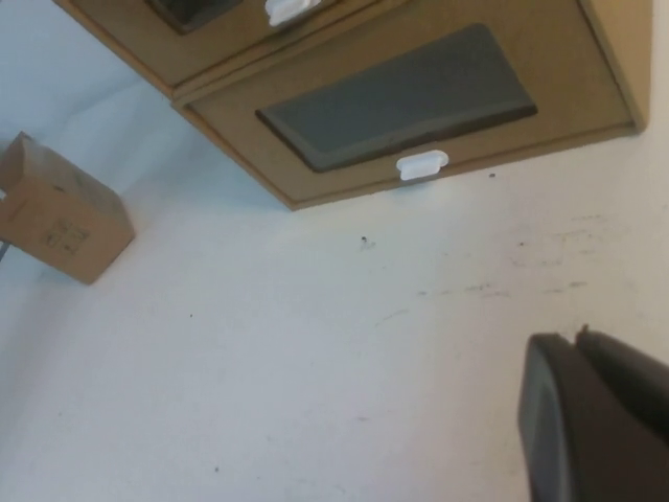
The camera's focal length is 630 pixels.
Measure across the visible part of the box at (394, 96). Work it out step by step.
Physical size ≈ 31.5 cm
Opposite edges: (210, 138), (651, 38)
Apparent size = √((651 - 210)² + (138 - 38)²) = 452 px
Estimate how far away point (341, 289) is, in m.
0.469
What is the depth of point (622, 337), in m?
0.316
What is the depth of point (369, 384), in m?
0.401
